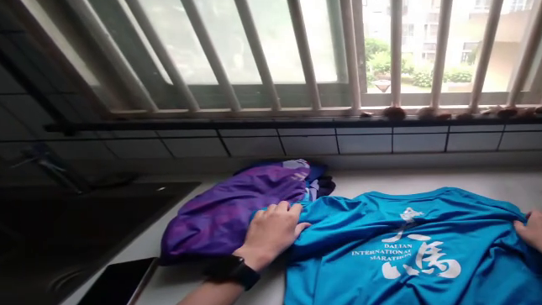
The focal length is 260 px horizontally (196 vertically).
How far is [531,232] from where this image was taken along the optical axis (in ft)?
0.976

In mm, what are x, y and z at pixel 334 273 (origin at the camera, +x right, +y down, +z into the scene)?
(91, 259, 409)

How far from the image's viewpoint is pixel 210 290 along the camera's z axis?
13.35 inches

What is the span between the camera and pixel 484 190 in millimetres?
511

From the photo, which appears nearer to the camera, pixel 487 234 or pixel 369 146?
pixel 487 234

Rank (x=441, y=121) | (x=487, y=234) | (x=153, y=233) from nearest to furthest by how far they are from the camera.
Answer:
(x=487, y=234), (x=441, y=121), (x=153, y=233)

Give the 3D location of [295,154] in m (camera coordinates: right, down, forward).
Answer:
(0.066, 0.007, 0.787)

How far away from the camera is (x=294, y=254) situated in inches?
17.88

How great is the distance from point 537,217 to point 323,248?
39.2cm

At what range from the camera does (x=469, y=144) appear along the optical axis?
0.593 m

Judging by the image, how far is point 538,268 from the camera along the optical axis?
27.2 centimetres

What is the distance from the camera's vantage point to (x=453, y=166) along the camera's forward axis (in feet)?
2.145

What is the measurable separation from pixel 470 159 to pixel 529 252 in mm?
413

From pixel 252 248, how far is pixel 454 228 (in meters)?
0.359

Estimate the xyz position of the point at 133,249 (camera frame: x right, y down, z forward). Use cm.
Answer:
(-24.3, 24.9, 63.6)

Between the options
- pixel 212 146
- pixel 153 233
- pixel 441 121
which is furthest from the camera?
pixel 212 146

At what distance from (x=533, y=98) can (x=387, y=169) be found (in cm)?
50.5

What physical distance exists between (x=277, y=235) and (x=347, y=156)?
1.338ft

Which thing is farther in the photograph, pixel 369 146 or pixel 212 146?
pixel 212 146

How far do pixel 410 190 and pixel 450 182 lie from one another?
124mm

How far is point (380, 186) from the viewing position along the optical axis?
0.624 m

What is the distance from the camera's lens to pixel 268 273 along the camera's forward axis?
1.464 feet

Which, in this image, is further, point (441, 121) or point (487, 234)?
point (441, 121)
